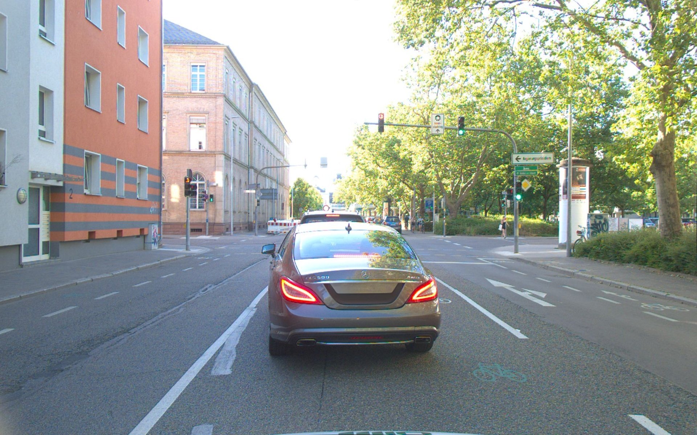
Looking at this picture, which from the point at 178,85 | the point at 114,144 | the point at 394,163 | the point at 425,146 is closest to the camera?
the point at 114,144

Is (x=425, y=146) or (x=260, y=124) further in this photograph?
(x=260, y=124)

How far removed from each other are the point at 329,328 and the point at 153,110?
2298cm

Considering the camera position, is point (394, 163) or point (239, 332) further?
point (394, 163)

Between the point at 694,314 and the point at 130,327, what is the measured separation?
30.3 feet

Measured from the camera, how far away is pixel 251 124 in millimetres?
56585

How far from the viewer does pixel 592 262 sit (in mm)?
19484

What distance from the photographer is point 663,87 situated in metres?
17.1

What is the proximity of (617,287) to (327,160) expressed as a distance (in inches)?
1398

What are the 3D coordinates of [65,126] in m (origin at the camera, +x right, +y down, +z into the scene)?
(-8.80, -2.53, 17.84)

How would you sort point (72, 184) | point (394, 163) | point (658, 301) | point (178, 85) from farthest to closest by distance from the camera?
point (394, 163) → point (178, 85) → point (72, 184) → point (658, 301)

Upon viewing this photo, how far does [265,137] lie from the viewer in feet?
217

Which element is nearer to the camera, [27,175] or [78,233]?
[27,175]

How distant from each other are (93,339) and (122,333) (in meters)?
0.48

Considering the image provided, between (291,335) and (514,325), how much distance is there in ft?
13.6

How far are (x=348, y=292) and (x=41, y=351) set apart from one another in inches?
155

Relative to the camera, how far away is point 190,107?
44.1 m

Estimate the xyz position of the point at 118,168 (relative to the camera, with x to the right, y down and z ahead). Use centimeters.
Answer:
(-910, -170, 2264)

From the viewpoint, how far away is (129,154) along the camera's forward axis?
76.3 feet

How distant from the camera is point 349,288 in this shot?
5667mm

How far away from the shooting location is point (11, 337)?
7658mm

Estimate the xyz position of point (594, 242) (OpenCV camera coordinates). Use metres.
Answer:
(8.56, 0.97, 20.85)

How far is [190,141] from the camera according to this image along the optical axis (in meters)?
44.2
